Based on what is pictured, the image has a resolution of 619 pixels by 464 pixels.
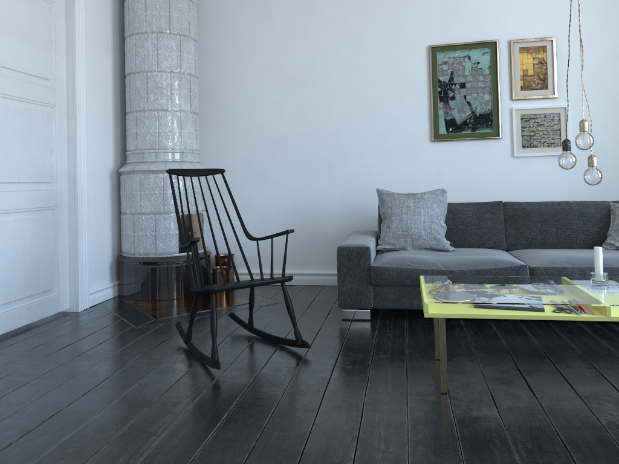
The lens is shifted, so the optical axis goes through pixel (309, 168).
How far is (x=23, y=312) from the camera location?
3.41m

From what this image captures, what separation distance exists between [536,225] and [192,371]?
2.67m

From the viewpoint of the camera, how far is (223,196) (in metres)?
4.80

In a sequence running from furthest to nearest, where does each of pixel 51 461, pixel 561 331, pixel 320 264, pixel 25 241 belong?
pixel 320 264
pixel 25 241
pixel 561 331
pixel 51 461

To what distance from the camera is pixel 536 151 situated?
4.33m

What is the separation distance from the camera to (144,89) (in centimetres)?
428

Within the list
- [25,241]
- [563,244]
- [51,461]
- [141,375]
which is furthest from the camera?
[563,244]

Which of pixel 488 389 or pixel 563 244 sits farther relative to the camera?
pixel 563 244

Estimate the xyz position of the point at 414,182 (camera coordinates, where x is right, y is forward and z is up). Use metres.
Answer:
(0.89, 4.50, -0.11)

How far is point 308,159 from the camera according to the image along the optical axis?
15.3ft

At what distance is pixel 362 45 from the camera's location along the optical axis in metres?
4.61

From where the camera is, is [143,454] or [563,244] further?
[563,244]

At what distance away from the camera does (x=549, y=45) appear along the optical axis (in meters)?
4.33

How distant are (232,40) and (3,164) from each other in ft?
7.39

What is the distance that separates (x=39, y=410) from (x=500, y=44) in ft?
13.2

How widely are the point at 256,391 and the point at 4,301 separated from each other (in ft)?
6.19

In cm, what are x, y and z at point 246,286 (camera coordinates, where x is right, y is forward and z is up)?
(-32, 270, -60)

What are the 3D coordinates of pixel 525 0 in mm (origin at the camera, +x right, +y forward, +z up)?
(1773, 4379, 1380)

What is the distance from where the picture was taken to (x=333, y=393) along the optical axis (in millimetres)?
2271

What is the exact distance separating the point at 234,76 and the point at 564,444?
382cm

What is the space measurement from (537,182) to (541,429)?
277 cm

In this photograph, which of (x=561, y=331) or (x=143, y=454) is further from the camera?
(x=561, y=331)

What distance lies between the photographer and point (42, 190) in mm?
3617
